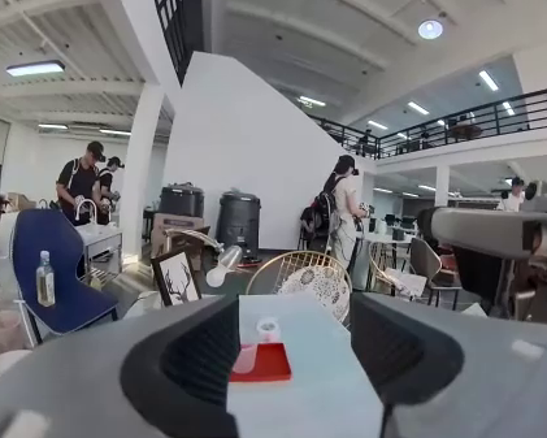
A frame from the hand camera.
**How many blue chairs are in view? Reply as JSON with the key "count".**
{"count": 1}

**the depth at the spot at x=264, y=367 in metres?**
0.38

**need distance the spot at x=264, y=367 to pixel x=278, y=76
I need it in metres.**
7.03

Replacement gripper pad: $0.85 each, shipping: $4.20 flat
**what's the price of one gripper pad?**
$0.85 each

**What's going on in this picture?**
A wide-angle gripper view of a large white indoor space with a balcony, where a few people stand working among tables, chairs and household items.

